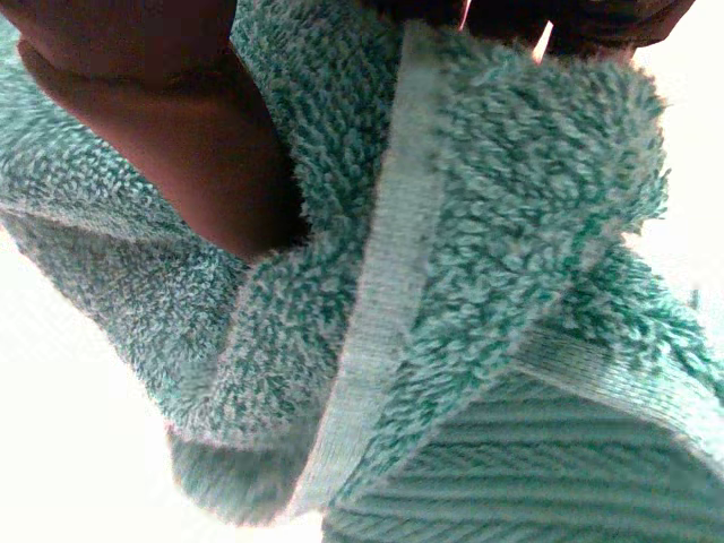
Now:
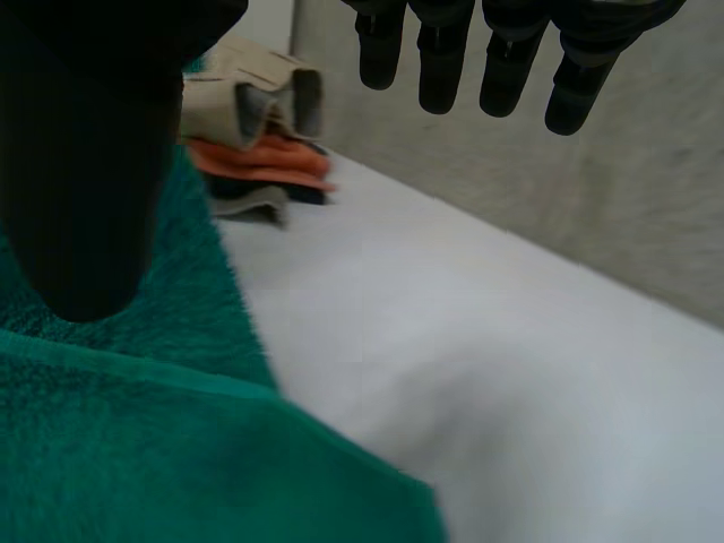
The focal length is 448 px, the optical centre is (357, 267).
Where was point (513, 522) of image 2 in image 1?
out of view
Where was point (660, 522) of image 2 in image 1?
out of view
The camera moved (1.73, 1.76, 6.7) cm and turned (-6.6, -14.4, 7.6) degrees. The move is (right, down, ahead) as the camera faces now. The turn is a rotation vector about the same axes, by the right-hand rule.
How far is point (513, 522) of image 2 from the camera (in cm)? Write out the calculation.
Match in image 1: out of view, so can't triangulate
Depth by eye ≈ 21.1 cm
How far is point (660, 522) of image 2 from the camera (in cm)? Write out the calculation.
Match in image 1: out of view, so can't triangulate
Depth by eye ≈ 22.9 cm
